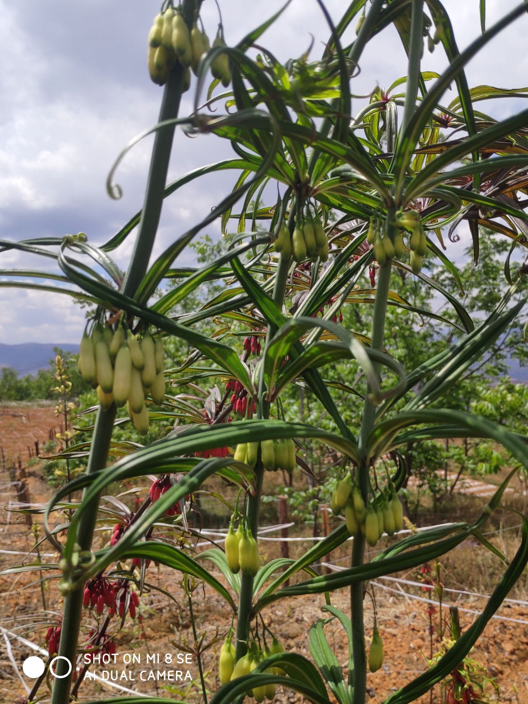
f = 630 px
Query: I need the width of the cluster of green buds at (123, 369). (in millimetres) Just the number.
Result: 30
Query: Distance, the narrow lanceolate leaf at (196, 470) to the cluster of green buds at (123, 369) in millimetres? Just the number.
Result: 44
Query: Before I go further, how long is the cluster of green buds at (123, 369) in millimetres? Just the number.
Result: 43
Query: Where along the depth axis is the green plant stem at (260, 471), counting from the camera in millimetres? Just the number.
Result: 283
